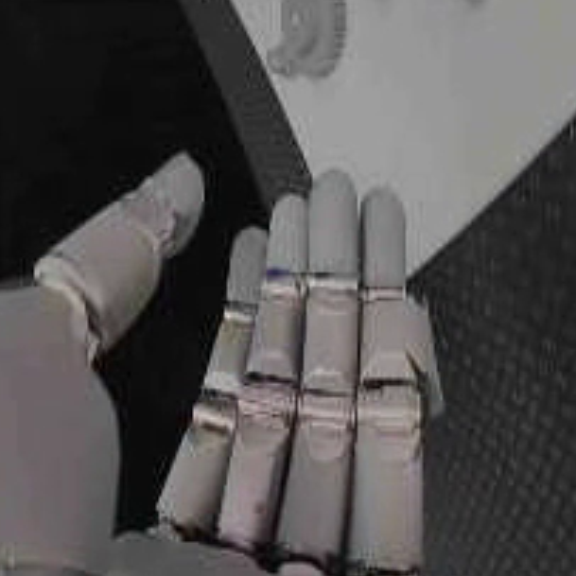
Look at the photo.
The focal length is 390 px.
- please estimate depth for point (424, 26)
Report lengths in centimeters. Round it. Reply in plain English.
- Point (424, 26) sits about 18 cm away.
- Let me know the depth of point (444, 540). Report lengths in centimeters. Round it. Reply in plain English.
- Estimated at 23 cm.
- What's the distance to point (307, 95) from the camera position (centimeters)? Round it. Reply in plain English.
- Looks like 30 cm.
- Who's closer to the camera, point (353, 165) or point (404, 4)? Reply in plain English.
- Pretty sure it's point (404, 4).
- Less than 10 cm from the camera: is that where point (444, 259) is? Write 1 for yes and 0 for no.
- 0
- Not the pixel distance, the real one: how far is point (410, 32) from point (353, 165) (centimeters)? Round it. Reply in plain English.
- About 9 cm.
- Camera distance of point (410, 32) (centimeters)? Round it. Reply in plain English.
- I'd say 19 cm.
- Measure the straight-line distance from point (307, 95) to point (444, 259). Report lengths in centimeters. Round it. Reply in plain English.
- About 15 cm, straight-line.
